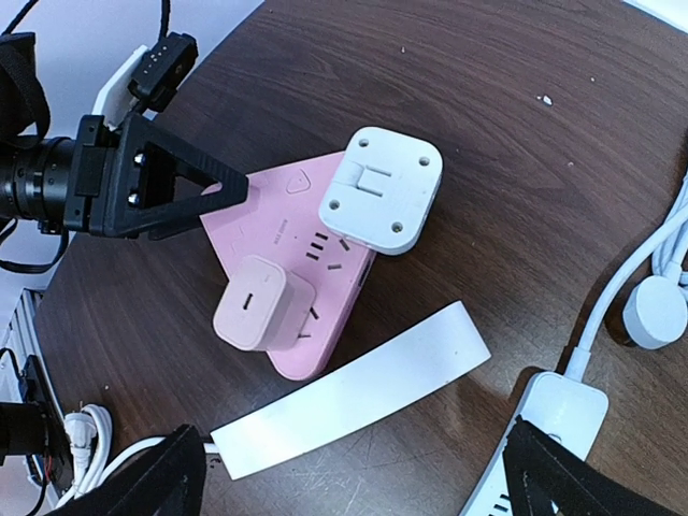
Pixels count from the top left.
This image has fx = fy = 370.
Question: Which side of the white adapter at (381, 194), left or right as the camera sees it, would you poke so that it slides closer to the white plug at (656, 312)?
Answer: left

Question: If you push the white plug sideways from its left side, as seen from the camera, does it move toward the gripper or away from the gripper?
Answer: away from the gripper

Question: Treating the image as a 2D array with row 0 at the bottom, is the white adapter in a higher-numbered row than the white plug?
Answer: yes

